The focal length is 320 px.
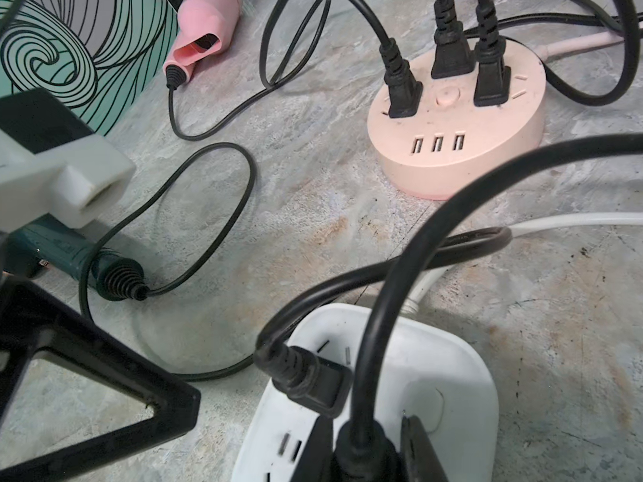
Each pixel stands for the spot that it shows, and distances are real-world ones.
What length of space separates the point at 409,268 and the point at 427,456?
0.140 feet

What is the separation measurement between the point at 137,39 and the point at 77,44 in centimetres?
9.5

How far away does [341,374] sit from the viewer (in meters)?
0.134

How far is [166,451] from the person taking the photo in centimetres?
19.8

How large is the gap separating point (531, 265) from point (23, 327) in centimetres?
20.2

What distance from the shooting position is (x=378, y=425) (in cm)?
7.4

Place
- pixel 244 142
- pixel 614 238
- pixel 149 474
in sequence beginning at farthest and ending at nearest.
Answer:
1. pixel 244 142
2. pixel 149 474
3. pixel 614 238

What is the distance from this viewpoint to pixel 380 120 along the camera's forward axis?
21.4 centimetres

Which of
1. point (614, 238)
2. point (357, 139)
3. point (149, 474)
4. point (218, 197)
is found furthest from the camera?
point (218, 197)

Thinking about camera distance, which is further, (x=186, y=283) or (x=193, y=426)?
(x=186, y=283)

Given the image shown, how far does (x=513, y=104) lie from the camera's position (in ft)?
0.554

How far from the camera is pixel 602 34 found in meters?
0.189

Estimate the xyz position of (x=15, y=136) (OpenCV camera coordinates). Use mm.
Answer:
(-116, -37, 142)

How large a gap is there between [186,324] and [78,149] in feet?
0.421

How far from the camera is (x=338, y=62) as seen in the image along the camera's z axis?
339mm

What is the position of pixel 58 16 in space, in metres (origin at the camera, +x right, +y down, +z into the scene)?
(-0.378, -0.306, 0.539)

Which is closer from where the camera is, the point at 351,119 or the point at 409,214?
the point at 409,214

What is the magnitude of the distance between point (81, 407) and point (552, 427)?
0.295 meters

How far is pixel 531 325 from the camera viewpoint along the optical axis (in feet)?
0.450

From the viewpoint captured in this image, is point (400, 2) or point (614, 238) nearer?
point (614, 238)

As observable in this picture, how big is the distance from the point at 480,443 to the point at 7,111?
0.211m

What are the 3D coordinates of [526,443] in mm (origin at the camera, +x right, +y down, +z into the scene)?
(82, 75, 118)

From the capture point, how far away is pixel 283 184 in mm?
276
